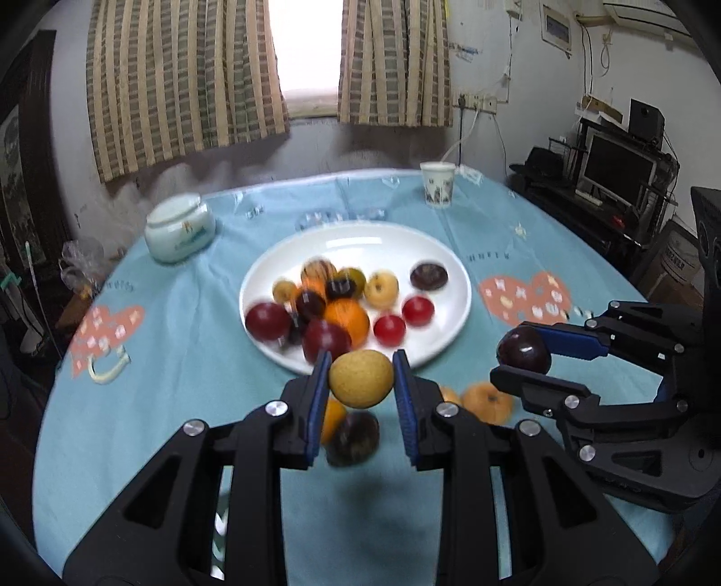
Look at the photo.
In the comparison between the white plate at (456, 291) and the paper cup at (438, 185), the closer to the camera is the white plate.
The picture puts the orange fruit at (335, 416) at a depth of 0.183m.
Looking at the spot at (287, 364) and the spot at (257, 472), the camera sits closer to the spot at (257, 472).
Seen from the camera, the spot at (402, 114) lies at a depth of 0.854m.
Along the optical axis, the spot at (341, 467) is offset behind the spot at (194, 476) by 0.129m.
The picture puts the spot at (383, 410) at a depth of 0.213m.
